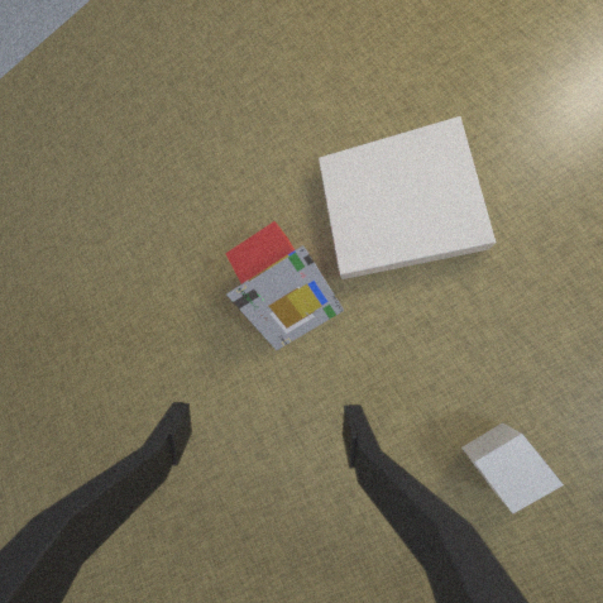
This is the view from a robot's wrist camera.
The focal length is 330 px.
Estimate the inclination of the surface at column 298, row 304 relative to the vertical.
~41 degrees.
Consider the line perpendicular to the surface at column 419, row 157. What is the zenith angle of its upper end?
~0 degrees.
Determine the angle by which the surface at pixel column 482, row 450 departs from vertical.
~1 degree.
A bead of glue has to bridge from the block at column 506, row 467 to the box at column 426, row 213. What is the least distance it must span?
~16.9 cm.
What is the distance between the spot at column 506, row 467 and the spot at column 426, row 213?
~24.0 cm.
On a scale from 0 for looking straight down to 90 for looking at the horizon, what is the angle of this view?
~16 degrees.
